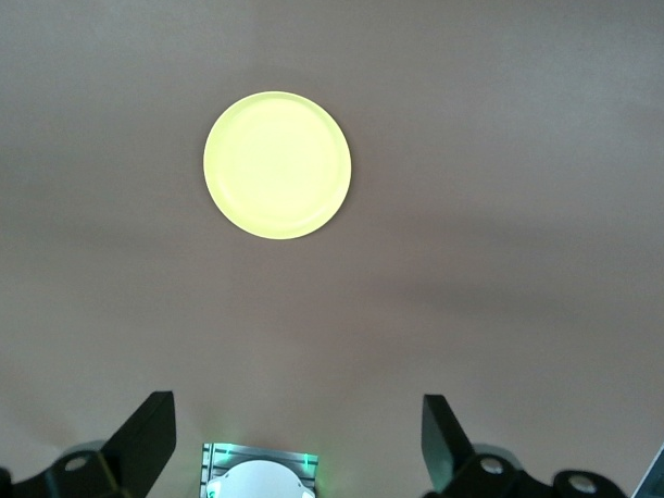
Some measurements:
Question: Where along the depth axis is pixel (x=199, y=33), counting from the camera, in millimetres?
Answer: about 494 millimetres

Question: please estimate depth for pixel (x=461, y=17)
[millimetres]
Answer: about 492 millimetres

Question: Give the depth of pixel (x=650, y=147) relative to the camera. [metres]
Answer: about 0.544 metres

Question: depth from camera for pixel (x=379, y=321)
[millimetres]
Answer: about 624 millimetres

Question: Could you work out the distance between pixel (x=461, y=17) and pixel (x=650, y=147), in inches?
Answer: about 11.9 inches

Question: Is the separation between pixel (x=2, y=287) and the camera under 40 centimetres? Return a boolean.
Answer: false

